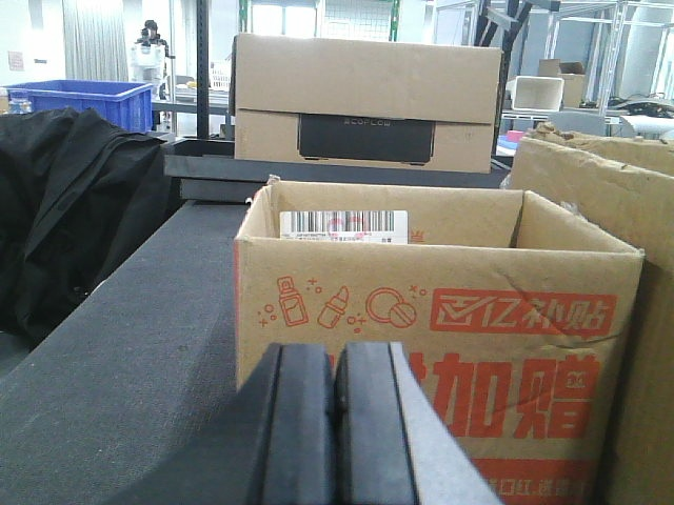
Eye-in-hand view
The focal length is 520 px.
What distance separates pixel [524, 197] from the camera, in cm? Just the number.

38.2

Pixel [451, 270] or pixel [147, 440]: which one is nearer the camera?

pixel [451, 270]

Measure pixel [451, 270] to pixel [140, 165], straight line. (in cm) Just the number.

91.6

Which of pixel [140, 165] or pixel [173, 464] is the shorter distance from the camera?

pixel [173, 464]

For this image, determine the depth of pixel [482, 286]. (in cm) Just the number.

24.5

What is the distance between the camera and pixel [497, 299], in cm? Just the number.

24.6

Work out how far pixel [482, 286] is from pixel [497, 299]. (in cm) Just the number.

1.0

